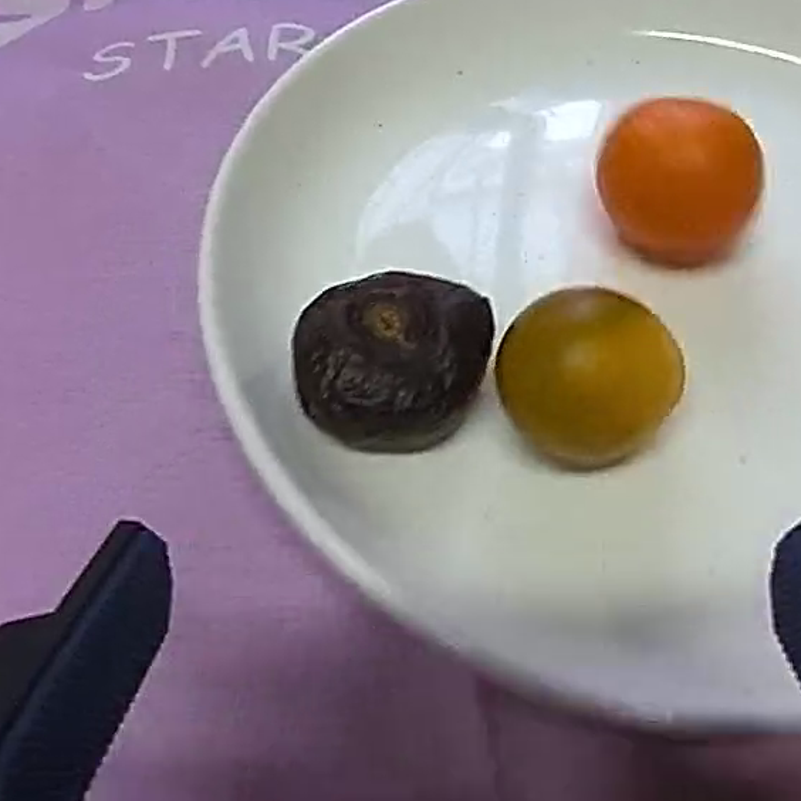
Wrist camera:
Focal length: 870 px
Q: which direction does the plate @ <429, 137> need to be dragged to reach the round orange @ <682, 168>, right or left?
A: right
Q: Looking at the gripper camera image, is the round orange @ <682, 168> narrower than 8 cm? True or false?
A: true
